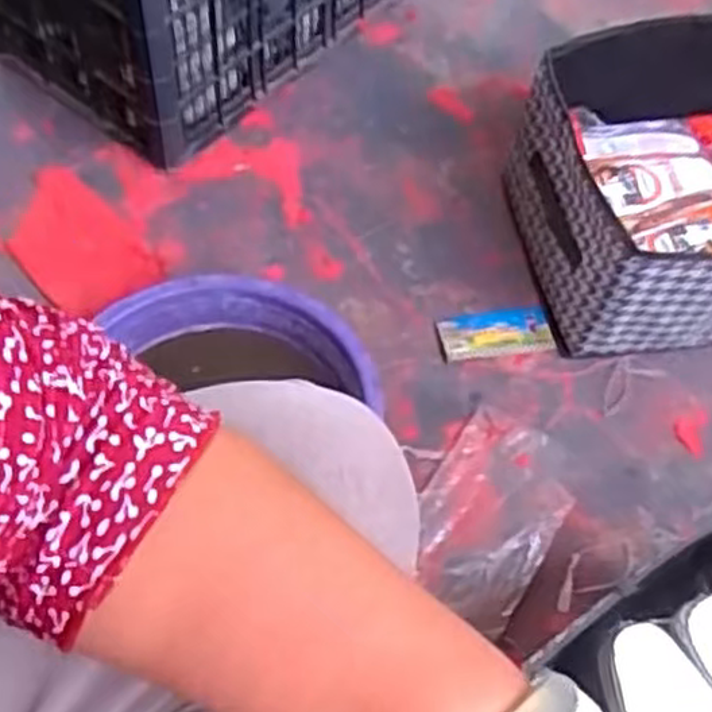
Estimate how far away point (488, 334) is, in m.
1.01
